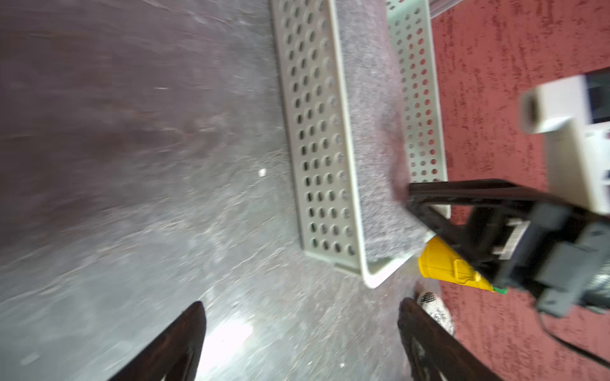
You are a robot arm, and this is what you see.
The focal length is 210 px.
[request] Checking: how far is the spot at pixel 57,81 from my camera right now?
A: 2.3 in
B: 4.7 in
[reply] B: 4.7 in
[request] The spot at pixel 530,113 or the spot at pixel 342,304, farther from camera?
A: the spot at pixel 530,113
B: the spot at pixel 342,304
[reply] B: the spot at pixel 342,304
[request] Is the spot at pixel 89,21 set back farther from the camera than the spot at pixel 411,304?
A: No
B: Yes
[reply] B: Yes
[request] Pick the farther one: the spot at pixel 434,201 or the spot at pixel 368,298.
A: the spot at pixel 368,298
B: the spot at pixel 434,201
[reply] A: the spot at pixel 368,298
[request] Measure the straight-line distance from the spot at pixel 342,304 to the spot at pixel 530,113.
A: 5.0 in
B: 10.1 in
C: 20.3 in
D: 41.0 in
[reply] B: 10.1 in
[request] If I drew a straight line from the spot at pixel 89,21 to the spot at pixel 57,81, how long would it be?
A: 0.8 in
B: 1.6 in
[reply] B: 1.6 in
